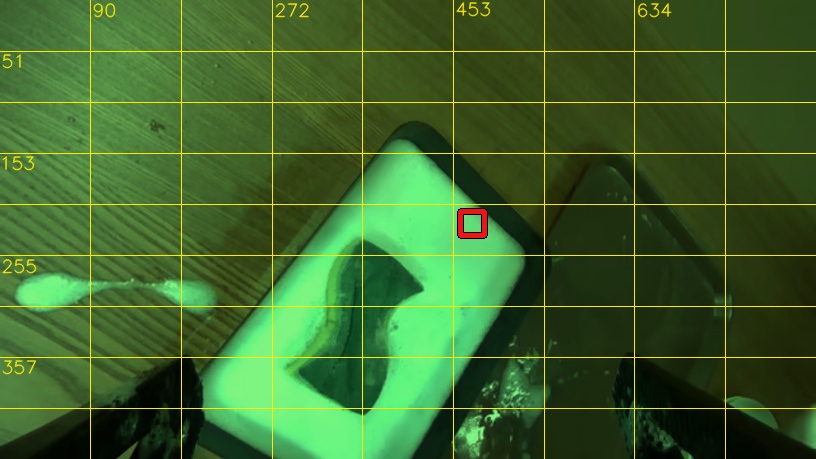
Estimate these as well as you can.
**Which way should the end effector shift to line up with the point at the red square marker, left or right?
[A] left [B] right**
[B] right

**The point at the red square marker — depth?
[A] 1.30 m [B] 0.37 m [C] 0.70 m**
[B] 0.37 m

